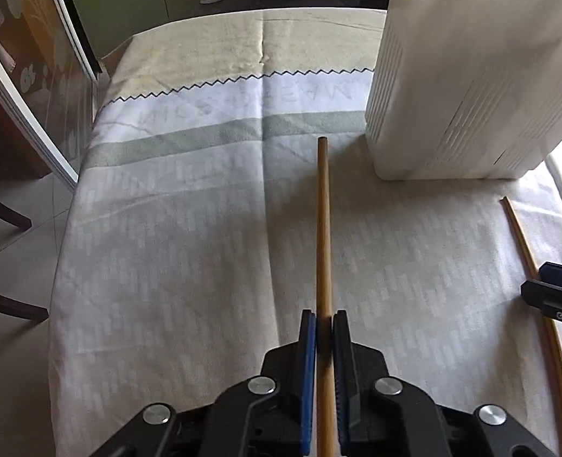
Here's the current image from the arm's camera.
Does the spot at <107, 39> sit beyond the 200 centimeters mark from the camera? Reply YES or NO. Answer: NO.
is the spot at <392, 451> closer than 3 centimeters to the camera
Reply YES or NO. Answer: NO.
The spot at <297, 432> further away than the spot at <538, 233>? Reply YES or NO. Answer: NO.
Which is the closer of the two, the spot at <351, 109> or the spot at <396, 433>? Answer: The spot at <396, 433>.
How far does the spot at <524, 50> lie from the point of view of this shot? Answer: 10.3 centimeters.
